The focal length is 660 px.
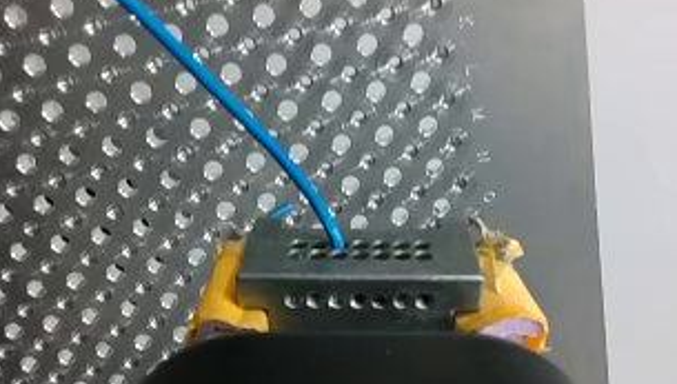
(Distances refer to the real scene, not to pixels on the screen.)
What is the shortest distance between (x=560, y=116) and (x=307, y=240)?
0.685ft

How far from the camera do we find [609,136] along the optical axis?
0.484 meters

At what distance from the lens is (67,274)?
32.7 cm

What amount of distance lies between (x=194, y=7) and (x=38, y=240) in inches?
5.30

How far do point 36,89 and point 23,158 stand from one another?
3.4 cm

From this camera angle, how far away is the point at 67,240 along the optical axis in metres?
0.322

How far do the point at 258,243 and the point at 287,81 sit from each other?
0.178m

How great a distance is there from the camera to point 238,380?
3.20 inches

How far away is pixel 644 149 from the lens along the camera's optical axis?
0.497m

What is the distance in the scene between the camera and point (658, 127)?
49.4cm

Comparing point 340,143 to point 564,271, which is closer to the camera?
point 340,143

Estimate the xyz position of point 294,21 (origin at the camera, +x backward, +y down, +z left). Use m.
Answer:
(-0.285, -0.072, 0.019)

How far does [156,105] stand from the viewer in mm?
298

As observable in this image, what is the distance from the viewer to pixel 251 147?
30.5cm

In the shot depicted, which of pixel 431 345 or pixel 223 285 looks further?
pixel 223 285

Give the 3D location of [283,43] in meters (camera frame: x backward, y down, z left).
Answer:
(-0.288, -0.063, 0.024)

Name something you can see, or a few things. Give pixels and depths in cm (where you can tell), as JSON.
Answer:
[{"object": "dark grey multi-hole connector block", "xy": [356, 276], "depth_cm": 11.6}, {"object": "thin blue cable", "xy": [211, 87]}, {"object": "perforated metal table", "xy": [25, 178], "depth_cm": 30.9}]

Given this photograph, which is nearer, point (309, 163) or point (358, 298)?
point (358, 298)
